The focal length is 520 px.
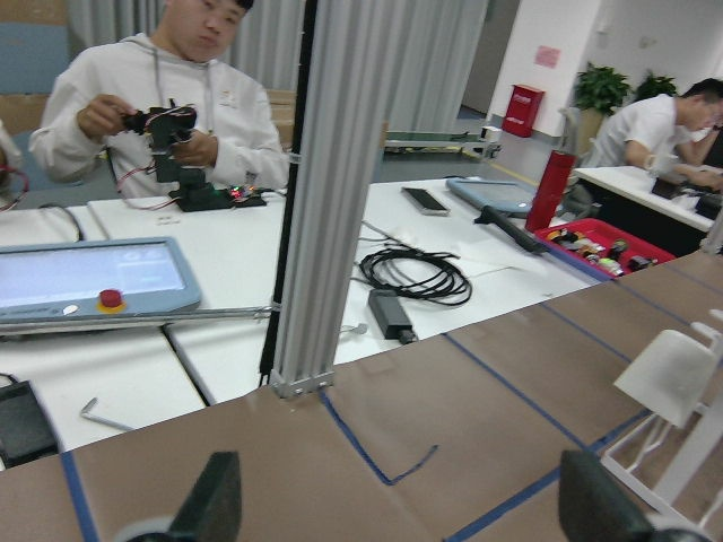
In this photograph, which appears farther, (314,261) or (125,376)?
(125,376)

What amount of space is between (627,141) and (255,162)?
1937 mm

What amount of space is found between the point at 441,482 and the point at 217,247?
2.085 feet

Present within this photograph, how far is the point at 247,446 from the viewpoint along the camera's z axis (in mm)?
506

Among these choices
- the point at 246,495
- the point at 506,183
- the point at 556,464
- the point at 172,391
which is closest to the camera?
the point at 246,495

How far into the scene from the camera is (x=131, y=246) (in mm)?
862

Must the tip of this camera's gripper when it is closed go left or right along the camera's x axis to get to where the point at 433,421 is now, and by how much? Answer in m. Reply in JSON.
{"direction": "right", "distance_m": 0.065}

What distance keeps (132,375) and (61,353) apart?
96 mm

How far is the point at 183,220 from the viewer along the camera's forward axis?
105.2cm

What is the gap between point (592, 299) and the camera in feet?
3.08

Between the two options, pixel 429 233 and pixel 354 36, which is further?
pixel 429 233

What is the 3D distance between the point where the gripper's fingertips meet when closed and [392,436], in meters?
0.41

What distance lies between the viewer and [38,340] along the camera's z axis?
2.208ft

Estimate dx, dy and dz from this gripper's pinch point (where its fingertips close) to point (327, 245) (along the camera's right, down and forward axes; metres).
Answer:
(-0.047, -0.083, 0.319)

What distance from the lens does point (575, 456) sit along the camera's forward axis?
138mm

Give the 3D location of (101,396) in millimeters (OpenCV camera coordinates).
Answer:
(-309, 145, 615)

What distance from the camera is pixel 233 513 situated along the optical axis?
13.7 centimetres

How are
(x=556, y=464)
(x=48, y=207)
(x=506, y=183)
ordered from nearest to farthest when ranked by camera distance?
(x=556, y=464)
(x=48, y=207)
(x=506, y=183)

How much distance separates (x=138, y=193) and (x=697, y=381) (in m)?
1.08

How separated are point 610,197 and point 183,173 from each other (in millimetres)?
1760

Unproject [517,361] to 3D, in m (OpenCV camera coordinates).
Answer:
(0.212, 0.123, 0.725)

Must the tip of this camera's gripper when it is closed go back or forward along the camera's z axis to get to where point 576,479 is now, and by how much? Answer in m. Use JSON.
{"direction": "back", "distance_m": 0.026}

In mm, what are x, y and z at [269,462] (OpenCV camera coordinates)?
(-90, 179, 497)

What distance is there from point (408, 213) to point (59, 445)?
37.63 inches

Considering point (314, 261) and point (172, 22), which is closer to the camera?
point (314, 261)

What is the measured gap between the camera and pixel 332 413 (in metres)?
0.56

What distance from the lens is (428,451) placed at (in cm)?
55.2
